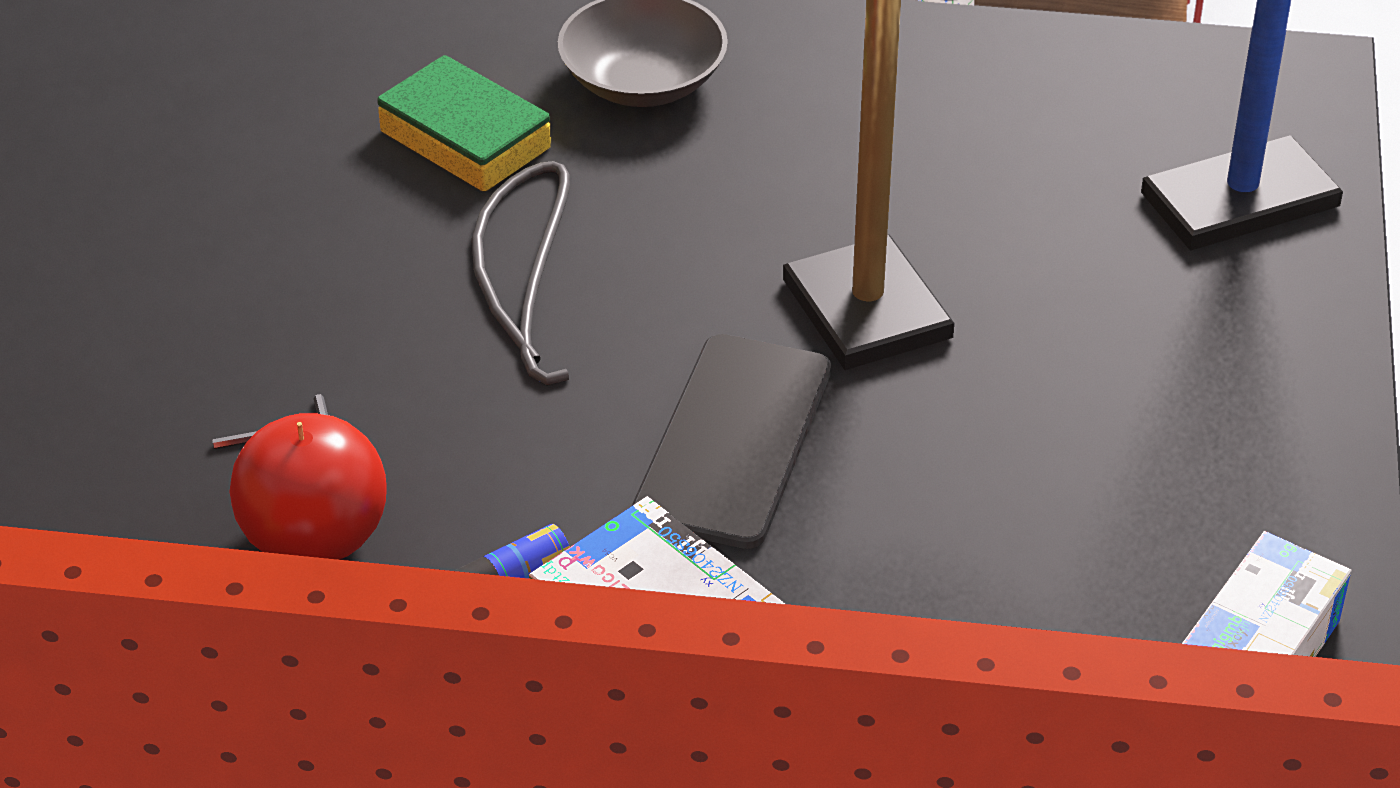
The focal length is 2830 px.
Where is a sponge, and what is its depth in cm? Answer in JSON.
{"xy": [464, 122], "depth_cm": 164.7}
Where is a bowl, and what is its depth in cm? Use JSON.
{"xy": [642, 49], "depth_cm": 173.5}
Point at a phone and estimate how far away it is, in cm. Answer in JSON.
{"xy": [736, 438], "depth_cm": 148.3}
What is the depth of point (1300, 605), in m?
1.356
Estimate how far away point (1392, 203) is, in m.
2.975
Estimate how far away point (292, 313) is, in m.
1.566
